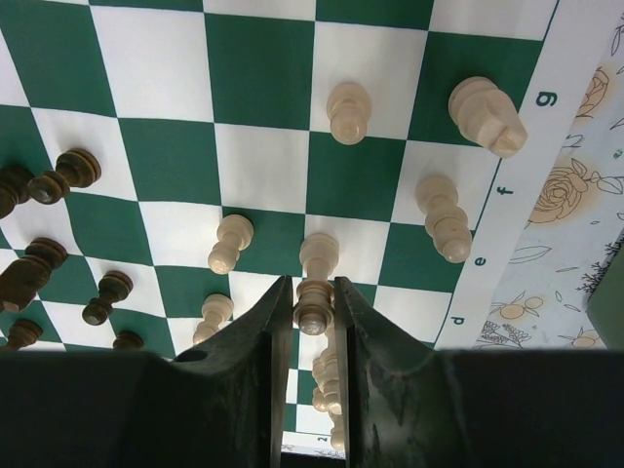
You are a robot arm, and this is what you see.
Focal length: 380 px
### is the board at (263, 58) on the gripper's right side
nope

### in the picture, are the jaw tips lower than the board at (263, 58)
yep

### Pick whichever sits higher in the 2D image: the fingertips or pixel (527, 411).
the fingertips

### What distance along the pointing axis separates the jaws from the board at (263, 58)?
5.2 centimetres

